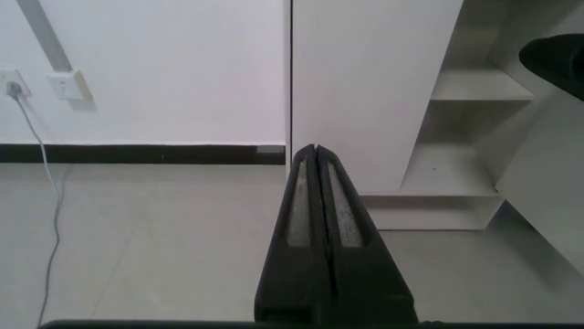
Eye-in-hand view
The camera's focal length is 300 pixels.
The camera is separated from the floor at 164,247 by 67.0 cm.
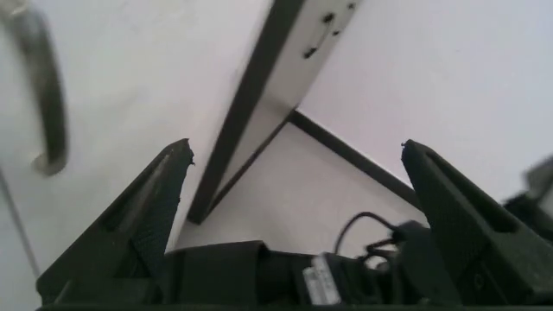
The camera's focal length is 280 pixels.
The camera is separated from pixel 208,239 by 84.5 cm.
